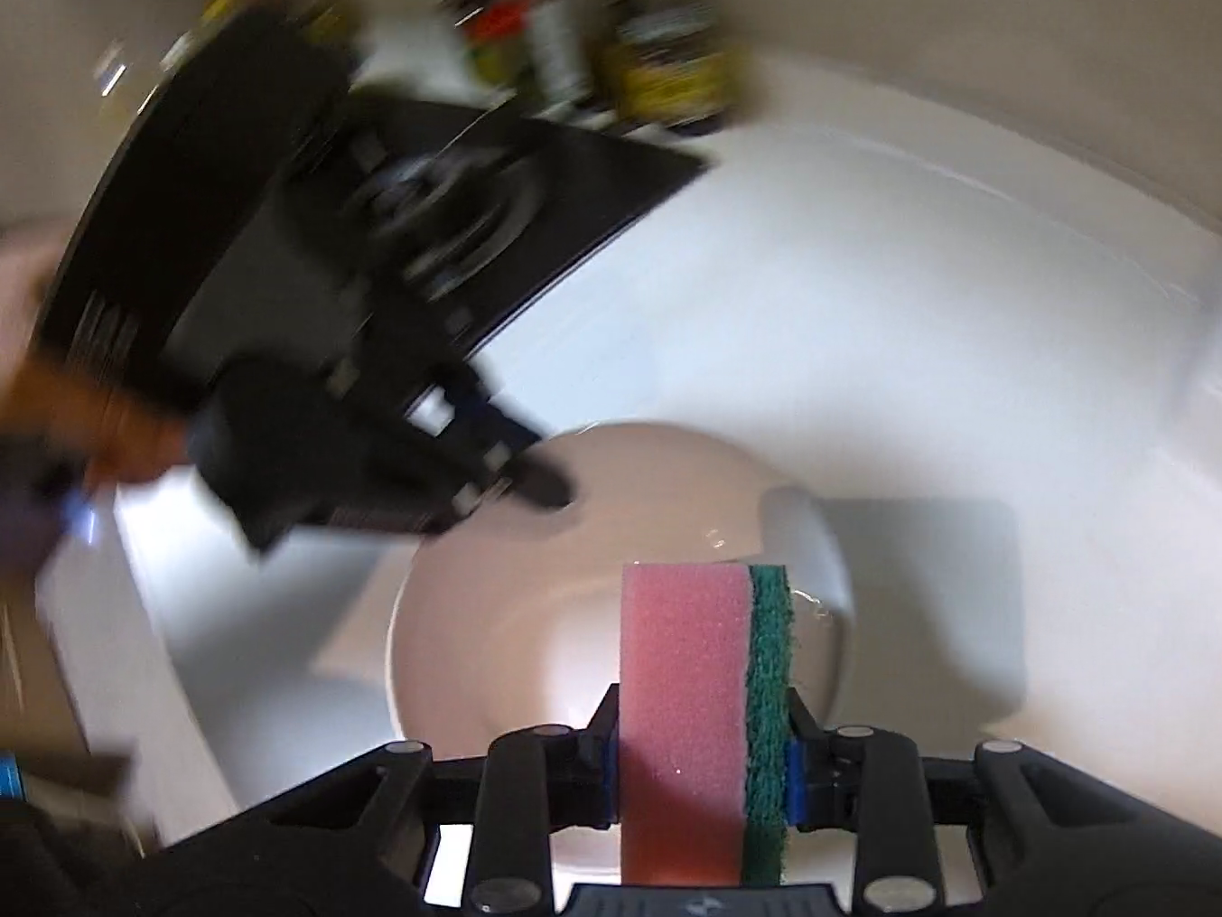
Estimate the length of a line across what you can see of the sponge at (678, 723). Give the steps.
True size ≈ 2.9 cm
Opposite edges: (619, 722), (786, 726)
Apparent size = sqrt((786 - 619)^2 + (726 - 722)^2) = 167 px
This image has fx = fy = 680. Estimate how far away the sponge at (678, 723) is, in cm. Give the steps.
Distance = focal length * true size / apparent size = 680 * 2.9 / 167 = 11.8 cm
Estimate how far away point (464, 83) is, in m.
0.612
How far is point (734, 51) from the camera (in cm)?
44.7
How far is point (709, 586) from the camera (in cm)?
12.1
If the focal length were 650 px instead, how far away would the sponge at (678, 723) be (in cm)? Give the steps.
Distance = focal length * true size / apparent size = 650 * 2.9 / 167 = 11.3 cm
